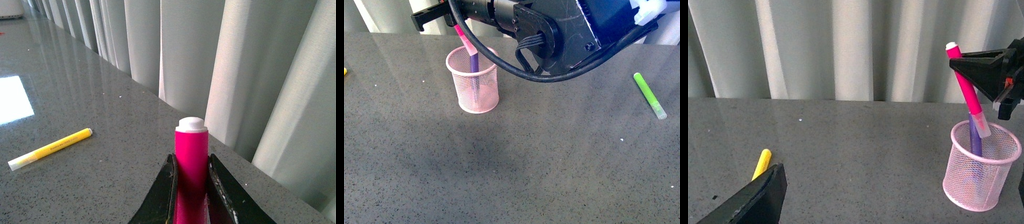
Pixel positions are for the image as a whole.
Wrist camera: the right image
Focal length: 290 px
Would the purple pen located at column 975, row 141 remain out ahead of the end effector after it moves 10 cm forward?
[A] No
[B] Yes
[B] Yes
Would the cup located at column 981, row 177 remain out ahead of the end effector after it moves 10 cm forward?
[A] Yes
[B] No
[A] Yes
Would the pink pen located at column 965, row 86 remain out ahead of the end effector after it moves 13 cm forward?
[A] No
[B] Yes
[B] Yes
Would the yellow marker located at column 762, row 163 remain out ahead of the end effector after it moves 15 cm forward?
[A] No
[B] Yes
[B] Yes
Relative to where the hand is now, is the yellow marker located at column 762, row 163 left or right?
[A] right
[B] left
[B] left
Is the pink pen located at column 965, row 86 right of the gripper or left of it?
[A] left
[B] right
[B] right
